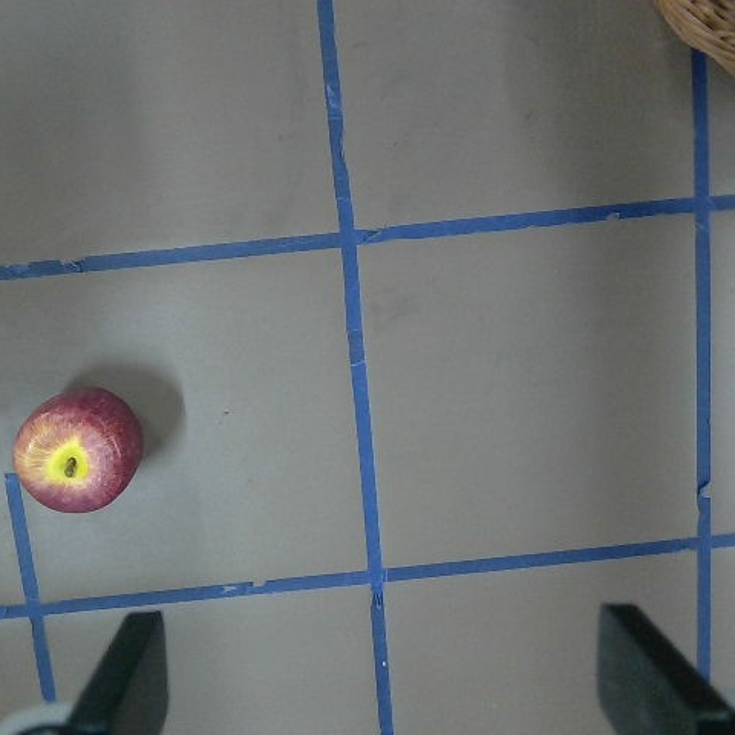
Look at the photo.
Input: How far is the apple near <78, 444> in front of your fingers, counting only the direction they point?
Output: 26.6cm ahead.
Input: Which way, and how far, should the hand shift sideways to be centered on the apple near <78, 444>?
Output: About 16.0cm to the left, I think.
